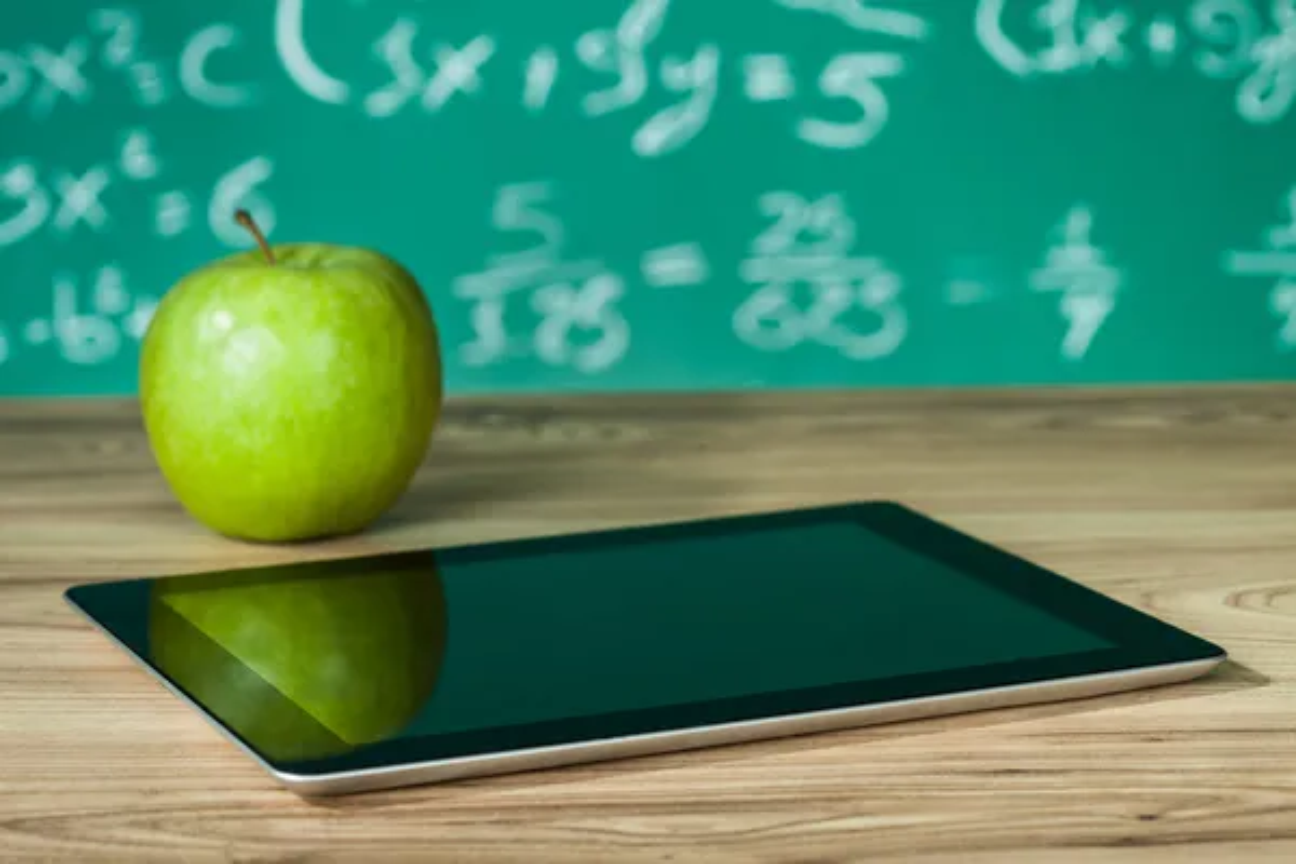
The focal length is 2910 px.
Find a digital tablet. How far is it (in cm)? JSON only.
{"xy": [621, 642], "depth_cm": 70.0}
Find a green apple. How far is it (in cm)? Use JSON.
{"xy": [292, 389], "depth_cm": 78.9}
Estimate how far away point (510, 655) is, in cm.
69.0
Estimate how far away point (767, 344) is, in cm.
104.5
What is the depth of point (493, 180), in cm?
101.6
